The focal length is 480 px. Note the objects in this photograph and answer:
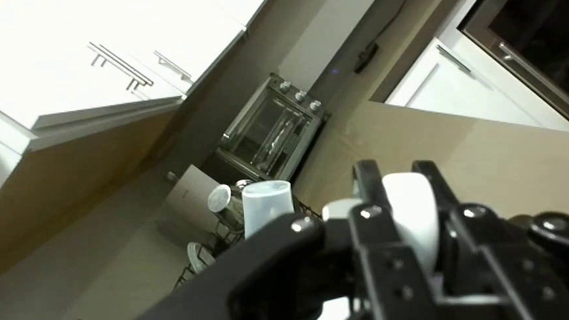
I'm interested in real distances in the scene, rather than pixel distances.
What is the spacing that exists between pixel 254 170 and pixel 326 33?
0.83 meters

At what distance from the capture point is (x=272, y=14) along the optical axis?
2007 millimetres

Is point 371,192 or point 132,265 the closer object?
point 371,192

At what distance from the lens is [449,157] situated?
685mm

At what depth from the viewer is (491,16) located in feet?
4.59

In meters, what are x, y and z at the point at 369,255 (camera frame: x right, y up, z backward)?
(0.018, -0.020, -0.101)

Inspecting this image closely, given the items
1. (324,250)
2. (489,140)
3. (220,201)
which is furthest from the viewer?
(220,201)

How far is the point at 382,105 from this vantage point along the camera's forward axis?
4.007 feet

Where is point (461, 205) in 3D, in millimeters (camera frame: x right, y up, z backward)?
(49, -13, -131)

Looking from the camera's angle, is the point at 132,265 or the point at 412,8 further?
the point at 412,8

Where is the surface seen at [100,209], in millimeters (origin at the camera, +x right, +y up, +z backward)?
(-450, -122, -1216)

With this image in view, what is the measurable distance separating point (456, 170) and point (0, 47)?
2.081ft

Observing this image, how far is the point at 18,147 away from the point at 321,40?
5.720 ft

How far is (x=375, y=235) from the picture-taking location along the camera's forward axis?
11.7cm

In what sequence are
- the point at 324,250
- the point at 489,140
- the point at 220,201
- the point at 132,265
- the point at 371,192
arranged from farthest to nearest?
the point at 132,265, the point at 220,201, the point at 489,140, the point at 371,192, the point at 324,250

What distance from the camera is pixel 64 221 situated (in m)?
1.03

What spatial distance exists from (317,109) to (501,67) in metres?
0.66

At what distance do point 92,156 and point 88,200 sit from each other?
11.87 inches

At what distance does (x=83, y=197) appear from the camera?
1.05 m

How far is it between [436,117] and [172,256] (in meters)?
0.73

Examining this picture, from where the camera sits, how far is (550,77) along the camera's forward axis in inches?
56.75

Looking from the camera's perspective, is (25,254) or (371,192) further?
(25,254)

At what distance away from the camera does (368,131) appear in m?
1.20
